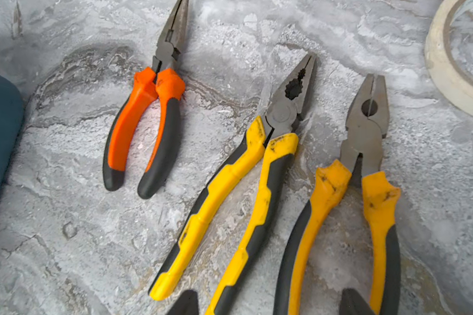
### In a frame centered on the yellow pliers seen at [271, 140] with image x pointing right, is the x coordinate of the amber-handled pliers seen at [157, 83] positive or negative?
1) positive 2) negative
2)

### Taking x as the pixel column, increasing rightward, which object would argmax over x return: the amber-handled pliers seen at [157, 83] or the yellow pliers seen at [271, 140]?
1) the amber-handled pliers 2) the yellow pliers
2)

